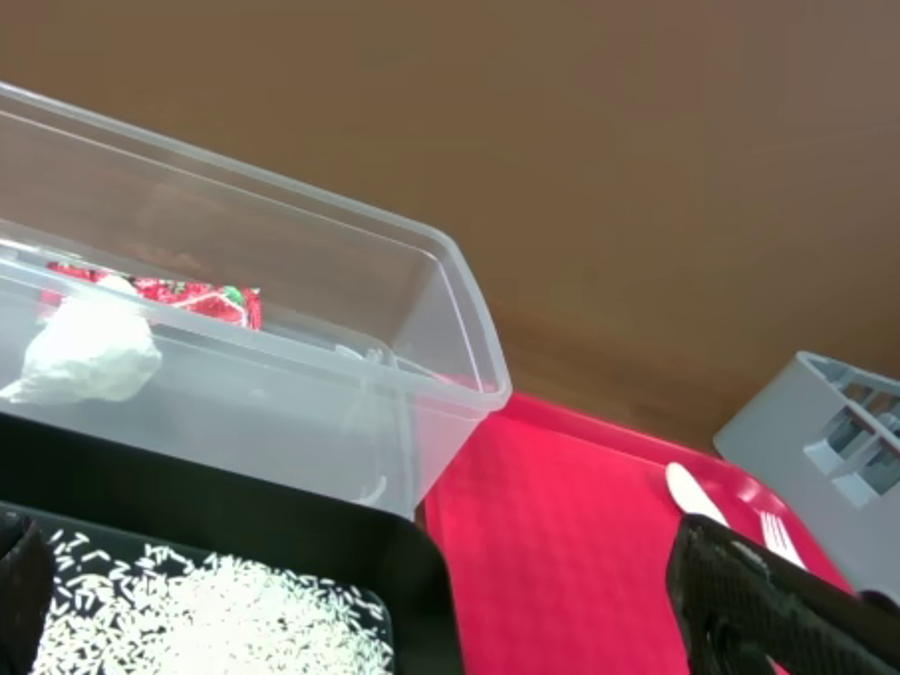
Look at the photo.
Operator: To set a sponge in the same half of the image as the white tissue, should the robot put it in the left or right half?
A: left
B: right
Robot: A: left
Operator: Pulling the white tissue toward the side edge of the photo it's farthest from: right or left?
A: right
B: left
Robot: A: right
